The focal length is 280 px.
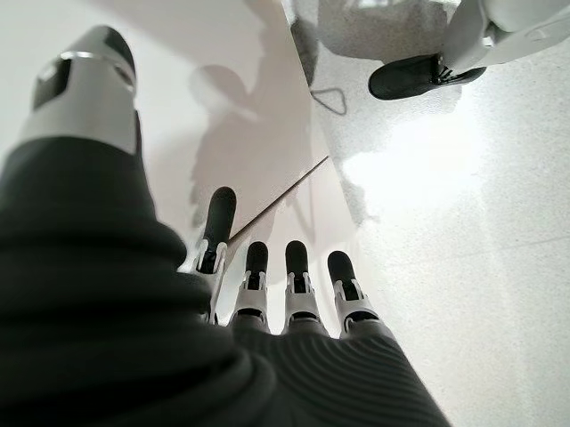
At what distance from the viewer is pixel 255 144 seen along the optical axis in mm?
235

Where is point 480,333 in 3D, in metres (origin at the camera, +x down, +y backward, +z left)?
(0.283, -0.594, -0.447)

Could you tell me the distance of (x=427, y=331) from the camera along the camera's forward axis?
2.054 ft

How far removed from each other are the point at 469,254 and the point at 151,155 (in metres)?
0.651

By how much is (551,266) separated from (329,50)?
23.14 inches

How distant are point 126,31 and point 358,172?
1.743 ft

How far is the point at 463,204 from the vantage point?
55.2 centimetres

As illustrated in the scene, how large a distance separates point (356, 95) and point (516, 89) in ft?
0.846

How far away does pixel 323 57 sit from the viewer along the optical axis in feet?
1.854

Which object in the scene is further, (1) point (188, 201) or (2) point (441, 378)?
(2) point (441, 378)

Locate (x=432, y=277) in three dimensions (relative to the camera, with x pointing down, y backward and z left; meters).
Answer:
(0.168, -0.599, -0.352)

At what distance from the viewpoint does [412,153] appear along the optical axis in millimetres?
558

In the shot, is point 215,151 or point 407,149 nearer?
point 215,151

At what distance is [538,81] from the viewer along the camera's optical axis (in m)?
0.475

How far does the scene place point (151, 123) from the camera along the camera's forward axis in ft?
0.434

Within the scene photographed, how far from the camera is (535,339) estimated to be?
0.565 m

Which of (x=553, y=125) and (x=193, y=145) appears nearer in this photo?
(x=193, y=145)

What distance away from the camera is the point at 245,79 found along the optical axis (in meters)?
0.258

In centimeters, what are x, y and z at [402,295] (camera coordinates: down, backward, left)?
(21.8, -62.6, -30.1)

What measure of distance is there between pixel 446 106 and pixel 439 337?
1.601 ft

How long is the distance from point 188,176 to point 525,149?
2.022ft
